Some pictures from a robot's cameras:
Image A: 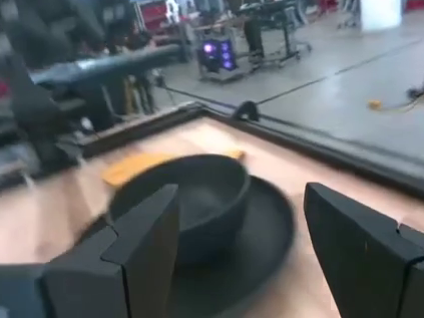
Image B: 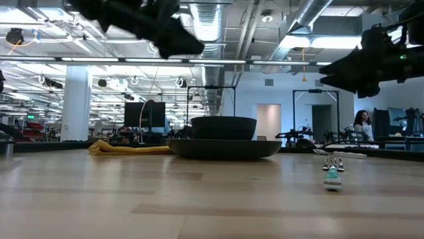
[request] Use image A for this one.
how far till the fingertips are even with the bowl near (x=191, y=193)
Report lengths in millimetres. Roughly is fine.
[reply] 264 mm.
